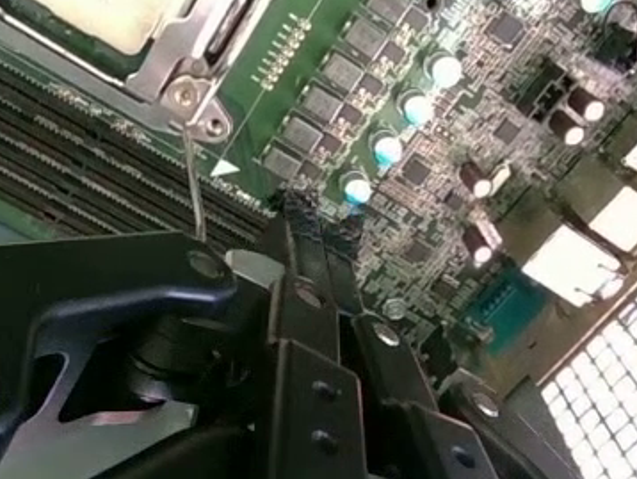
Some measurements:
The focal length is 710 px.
estimated 3D distance, the surface at 162,273 to the cover near 86,48: 112 mm
the cover near 86,48 distance from lens: 191 mm
the surface at 70,189 camera depth: 211 mm
camera-to-surface at 162,273 distance: 103 mm
